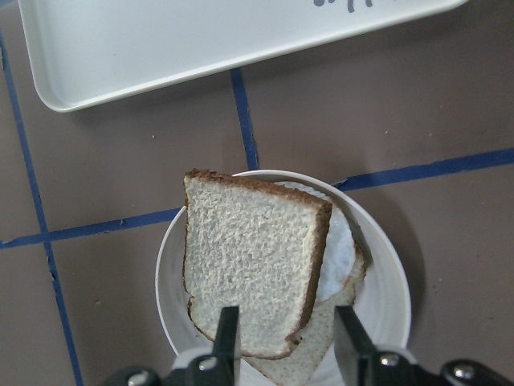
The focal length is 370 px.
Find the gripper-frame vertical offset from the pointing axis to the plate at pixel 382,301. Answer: down 3.3 cm
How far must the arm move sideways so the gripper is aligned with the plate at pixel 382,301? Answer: right 7.8 cm
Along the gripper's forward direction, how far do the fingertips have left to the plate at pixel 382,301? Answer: 10.8 cm
